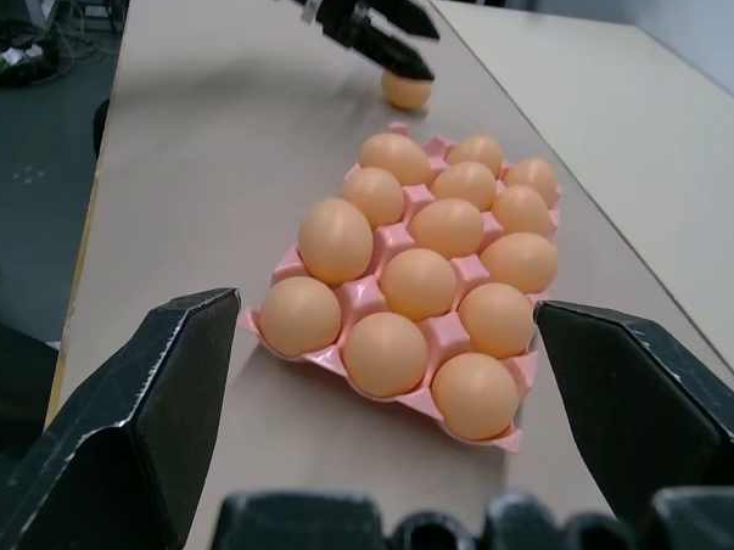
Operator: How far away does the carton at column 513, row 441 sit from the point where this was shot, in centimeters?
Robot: 21.5 cm.
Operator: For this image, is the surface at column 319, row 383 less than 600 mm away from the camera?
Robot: Yes.
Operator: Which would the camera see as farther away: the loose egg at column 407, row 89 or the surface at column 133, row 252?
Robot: The loose egg at column 407, row 89.
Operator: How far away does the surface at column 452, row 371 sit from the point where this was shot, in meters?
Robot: 0.218 m.
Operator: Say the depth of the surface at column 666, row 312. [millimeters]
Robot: 331 mm.
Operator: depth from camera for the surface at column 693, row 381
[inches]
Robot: 2.5 in.
